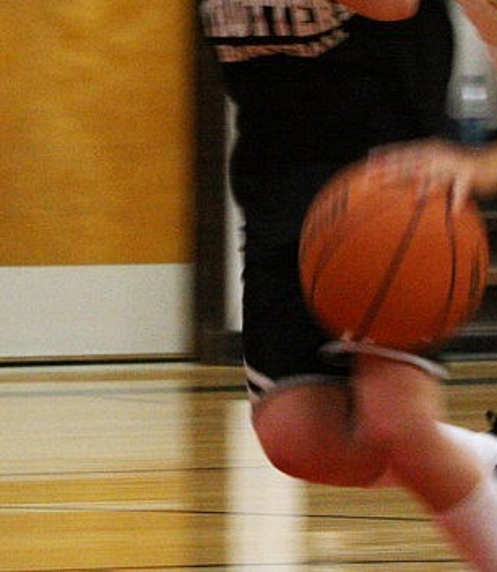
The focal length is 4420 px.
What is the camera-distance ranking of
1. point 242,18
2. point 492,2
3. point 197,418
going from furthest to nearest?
point 197,418
point 242,18
point 492,2

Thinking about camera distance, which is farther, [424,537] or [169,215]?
[169,215]

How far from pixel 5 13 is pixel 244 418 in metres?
2.48

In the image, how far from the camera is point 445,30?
22.3 ft

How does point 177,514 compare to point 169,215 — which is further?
point 169,215

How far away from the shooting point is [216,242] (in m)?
14.0

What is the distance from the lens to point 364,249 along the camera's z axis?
5230mm

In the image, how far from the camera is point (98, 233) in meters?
14.1

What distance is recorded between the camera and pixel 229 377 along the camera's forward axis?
13.4 m

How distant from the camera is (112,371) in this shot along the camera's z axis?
13867 mm

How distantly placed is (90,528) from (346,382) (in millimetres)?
2285

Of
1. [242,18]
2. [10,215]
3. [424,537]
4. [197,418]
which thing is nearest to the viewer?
[242,18]

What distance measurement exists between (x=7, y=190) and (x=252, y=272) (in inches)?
291

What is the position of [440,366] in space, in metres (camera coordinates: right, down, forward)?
(0.27, 0.11, 6.18)

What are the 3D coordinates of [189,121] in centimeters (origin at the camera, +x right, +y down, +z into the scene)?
(-19, -52, 1406)

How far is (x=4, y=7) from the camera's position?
13838 millimetres

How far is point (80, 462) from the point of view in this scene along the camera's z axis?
10.3 m

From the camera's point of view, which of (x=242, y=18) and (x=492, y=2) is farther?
(x=242, y=18)

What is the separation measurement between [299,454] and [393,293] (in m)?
1.03

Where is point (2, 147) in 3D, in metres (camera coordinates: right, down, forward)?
(-0.77, -0.43, 13.86)

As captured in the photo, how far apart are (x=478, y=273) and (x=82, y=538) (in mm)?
3160

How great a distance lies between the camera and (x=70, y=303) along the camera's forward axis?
14058 millimetres

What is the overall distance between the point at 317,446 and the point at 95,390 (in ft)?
22.1
